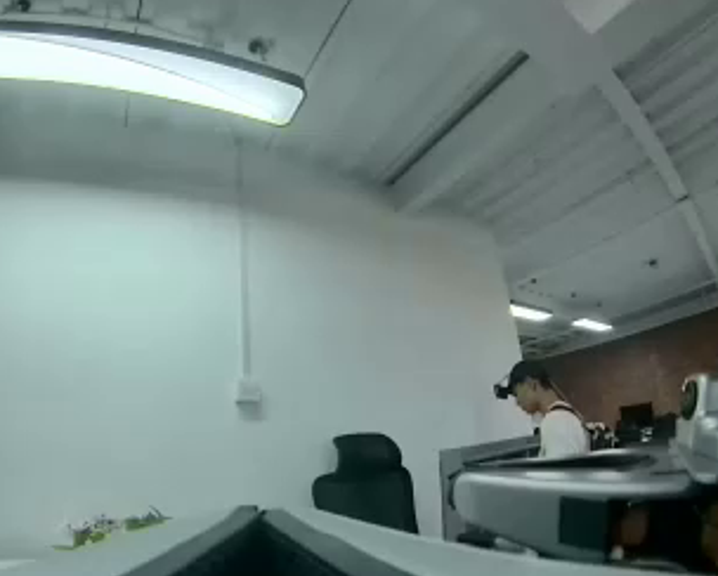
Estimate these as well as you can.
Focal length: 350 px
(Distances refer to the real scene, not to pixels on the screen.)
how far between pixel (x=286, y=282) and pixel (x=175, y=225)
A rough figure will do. 0.5 metres
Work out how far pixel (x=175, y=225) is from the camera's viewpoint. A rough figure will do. 1.4 metres
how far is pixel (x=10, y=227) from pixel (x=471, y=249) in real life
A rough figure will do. 2.7 metres
